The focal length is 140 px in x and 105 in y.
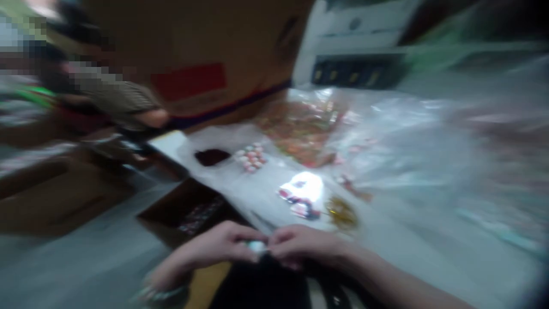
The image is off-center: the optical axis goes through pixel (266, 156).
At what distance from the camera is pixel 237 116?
61.1 centimetres

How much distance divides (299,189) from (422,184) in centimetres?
25.8

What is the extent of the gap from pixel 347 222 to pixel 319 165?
0.736 feet

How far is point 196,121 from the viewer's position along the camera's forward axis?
0.573 meters

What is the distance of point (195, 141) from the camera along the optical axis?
0.536 metres

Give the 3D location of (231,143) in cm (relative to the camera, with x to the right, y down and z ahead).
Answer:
(-13.9, -6.7, 54.1)

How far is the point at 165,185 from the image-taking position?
1.267 meters

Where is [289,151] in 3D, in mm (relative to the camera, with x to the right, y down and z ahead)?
(87, -25, 527)

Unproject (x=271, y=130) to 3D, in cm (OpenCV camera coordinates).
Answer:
(2.2, -16.3, 64.9)

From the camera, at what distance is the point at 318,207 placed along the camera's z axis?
0.373m

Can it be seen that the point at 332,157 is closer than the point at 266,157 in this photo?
Yes

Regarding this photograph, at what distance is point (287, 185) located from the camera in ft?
1.405

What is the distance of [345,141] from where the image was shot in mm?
474

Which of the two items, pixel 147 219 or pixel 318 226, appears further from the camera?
pixel 147 219

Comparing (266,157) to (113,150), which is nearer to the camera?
(266,157)

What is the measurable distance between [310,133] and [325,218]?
1.525 ft

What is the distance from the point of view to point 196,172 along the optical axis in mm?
469

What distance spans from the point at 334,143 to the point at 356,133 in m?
0.089

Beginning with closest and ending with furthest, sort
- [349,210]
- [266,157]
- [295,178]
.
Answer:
[349,210] → [295,178] → [266,157]

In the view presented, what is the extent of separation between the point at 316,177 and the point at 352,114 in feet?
1.199

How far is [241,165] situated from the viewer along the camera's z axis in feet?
1.595

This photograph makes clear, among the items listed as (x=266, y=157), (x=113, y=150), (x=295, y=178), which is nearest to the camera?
(x=295, y=178)

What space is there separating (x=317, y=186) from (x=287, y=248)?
25.0 centimetres
